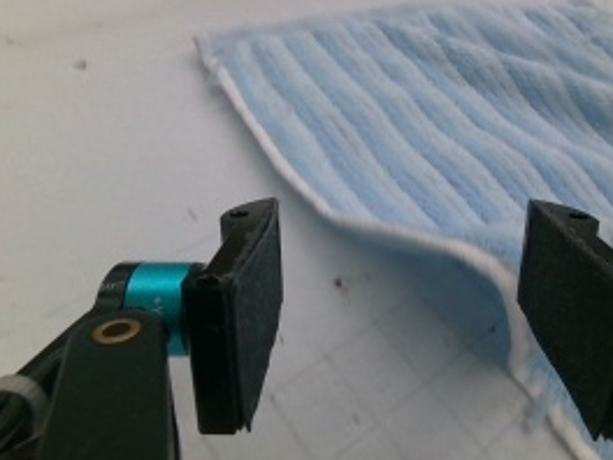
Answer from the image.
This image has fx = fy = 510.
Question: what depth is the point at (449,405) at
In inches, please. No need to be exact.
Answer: 6 inches or so.

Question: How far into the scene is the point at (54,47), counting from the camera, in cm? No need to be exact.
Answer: I'd say 24 centimeters.

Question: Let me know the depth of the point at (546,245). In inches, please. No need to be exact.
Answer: 4 inches from the camera.

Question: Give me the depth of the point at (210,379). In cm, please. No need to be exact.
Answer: The point at (210,379) sits about 8 centimeters away.

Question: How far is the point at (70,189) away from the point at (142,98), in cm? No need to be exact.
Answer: Around 6 centimeters, point to point.

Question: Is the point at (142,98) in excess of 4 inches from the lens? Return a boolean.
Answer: True

